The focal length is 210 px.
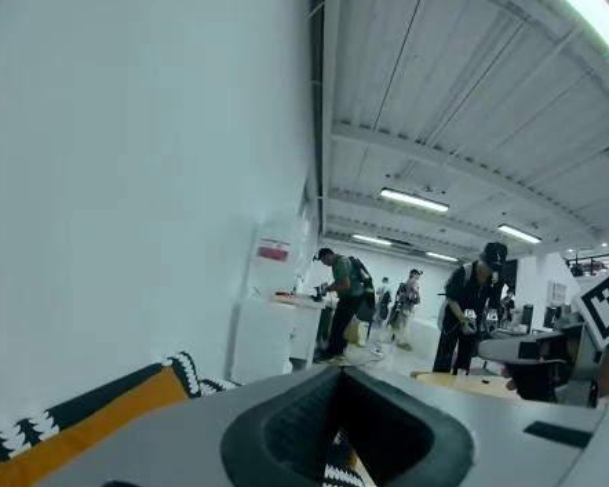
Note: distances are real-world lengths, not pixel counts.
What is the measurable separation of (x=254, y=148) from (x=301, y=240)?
1.786 feet

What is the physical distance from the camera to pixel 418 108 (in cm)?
178.0

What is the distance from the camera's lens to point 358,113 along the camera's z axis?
2.138 metres

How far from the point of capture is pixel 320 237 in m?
4.406

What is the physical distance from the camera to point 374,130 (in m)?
2.299

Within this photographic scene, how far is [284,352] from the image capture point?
0.986 metres

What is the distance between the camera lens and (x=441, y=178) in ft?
8.772

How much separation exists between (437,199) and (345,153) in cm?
186.9

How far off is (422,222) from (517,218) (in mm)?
1900

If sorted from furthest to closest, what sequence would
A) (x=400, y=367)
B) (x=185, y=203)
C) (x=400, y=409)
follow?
(x=400, y=367)
(x=185, y=203)
(x=400, y=409)

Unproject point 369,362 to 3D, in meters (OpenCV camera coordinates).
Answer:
(0.875, 1.648, 2.496)

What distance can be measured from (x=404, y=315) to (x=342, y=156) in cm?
297.1

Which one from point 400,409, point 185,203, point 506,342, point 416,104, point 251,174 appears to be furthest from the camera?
point 416,104

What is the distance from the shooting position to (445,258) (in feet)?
13.106

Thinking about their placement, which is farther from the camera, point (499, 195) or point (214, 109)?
point (499, 195)

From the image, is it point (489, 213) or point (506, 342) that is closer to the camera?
point (506, 342)

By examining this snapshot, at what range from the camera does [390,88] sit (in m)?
1.689

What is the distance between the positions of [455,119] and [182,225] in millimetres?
2541

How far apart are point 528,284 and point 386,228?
3.636 meters

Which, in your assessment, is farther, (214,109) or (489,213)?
(489,213)

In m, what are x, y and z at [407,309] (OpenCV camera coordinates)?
(1.881, 1.214, 3.396)

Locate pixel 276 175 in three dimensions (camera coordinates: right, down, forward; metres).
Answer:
(-0.203, -0.475, 1.458)

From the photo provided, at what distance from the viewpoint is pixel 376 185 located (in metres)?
3.499
